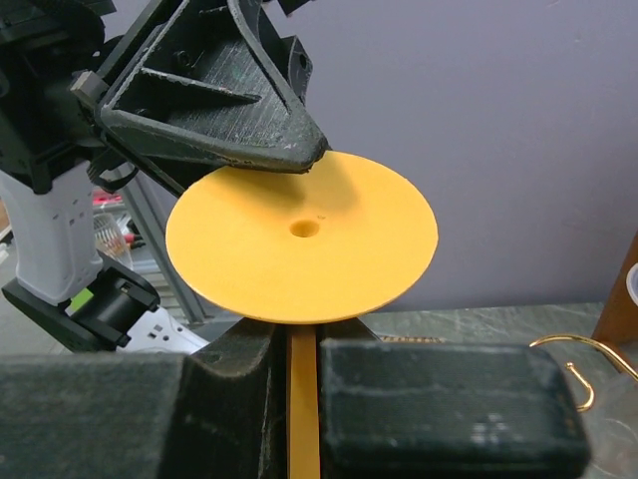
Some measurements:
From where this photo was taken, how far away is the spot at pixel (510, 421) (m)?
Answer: Around 0.030 meters.
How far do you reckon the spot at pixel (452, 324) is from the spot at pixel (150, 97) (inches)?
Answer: Just about 24.3 inches.
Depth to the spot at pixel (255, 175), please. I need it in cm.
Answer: It's 13.0 centimeters away.
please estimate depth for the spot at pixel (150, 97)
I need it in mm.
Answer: Its depth is about 148 millimeters.
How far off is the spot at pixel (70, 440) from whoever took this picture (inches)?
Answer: 1.2 inches.
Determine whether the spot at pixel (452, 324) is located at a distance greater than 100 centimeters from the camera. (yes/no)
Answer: no
